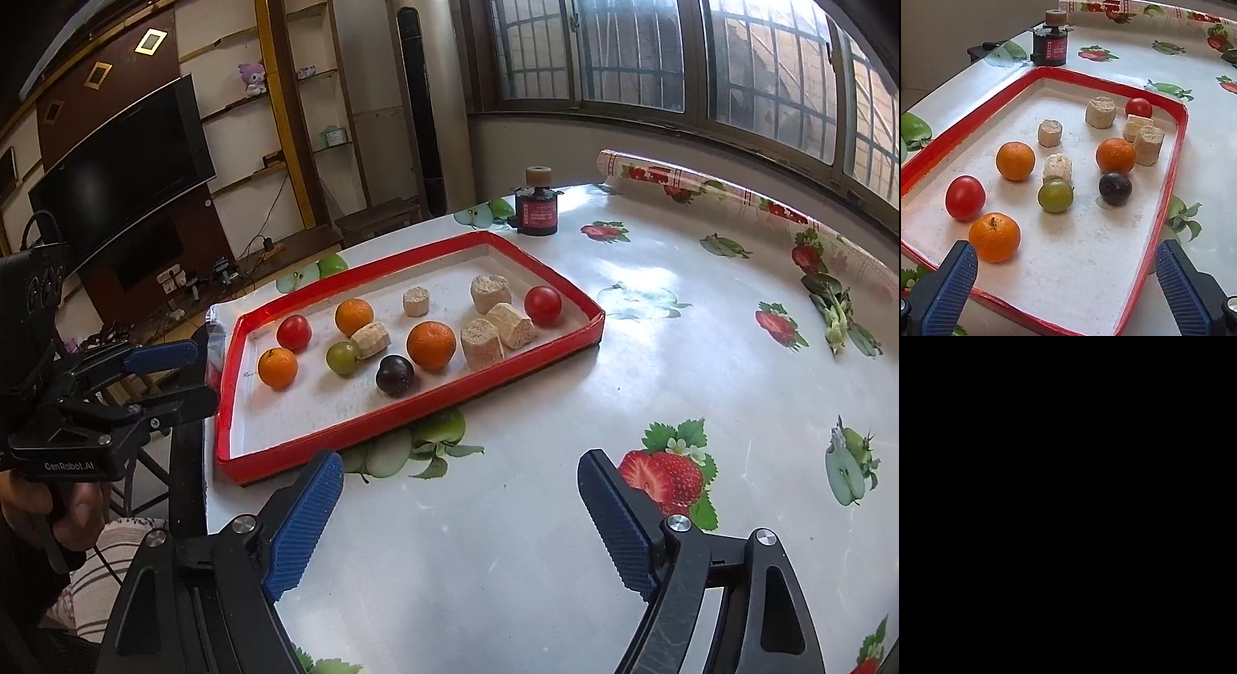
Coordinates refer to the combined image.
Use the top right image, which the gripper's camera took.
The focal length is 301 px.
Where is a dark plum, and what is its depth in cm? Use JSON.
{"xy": [1114, 188], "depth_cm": 23.9}
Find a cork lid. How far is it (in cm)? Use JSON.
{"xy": [1056, 17], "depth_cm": 43.1}
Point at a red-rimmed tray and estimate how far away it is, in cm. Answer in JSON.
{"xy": [1178, 147], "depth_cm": 28.7}
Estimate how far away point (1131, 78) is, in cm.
46.1
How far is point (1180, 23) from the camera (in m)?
0.65
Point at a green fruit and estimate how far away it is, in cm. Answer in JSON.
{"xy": [1056, 196], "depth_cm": 23.0}
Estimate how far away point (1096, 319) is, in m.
0.17
